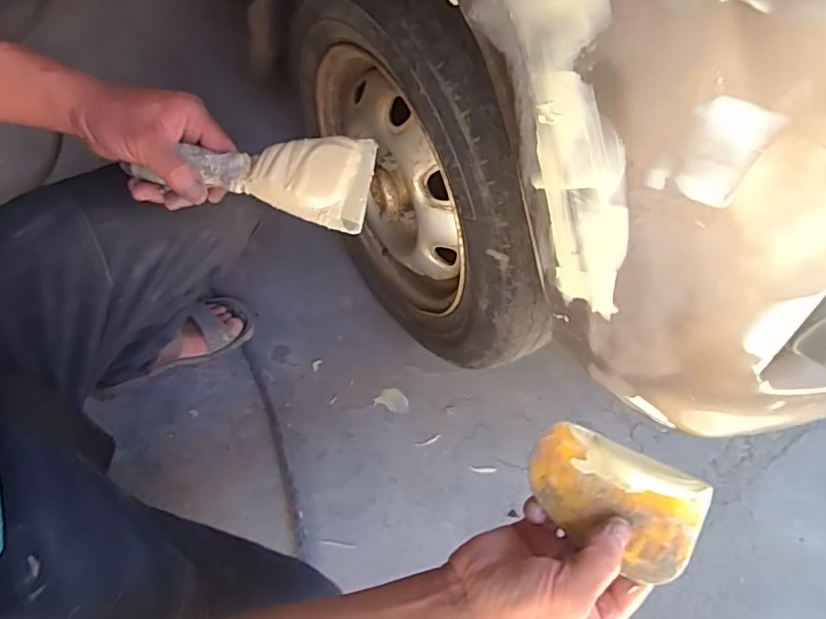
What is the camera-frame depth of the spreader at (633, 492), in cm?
34.2
